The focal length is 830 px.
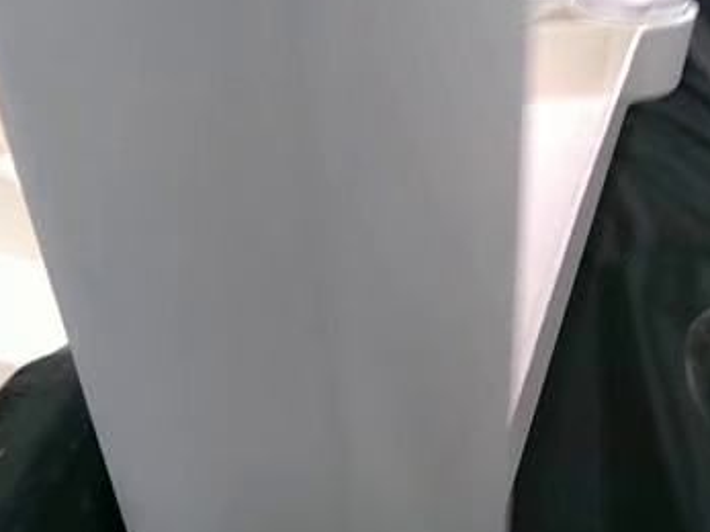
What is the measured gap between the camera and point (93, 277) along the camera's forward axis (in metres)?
0.06

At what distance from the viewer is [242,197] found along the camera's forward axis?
6.0 centimetres

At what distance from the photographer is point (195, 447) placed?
0.06 metres

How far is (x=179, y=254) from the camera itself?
63mm

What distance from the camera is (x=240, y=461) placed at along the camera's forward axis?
2.43 inches

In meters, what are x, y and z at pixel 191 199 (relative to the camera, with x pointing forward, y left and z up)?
(0.061, 0.012, 0.005)

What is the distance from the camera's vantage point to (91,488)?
6.4 cm

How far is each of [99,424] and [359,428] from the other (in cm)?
2.1

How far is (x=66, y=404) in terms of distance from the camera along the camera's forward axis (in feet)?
0.21

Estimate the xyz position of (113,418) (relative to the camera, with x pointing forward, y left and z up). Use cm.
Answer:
(6.6, 1.9, -1.2)

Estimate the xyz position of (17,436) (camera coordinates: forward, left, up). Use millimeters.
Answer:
(64, 26, -13)

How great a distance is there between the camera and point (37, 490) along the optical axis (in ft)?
0.20

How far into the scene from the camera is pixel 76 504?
0.06 meters
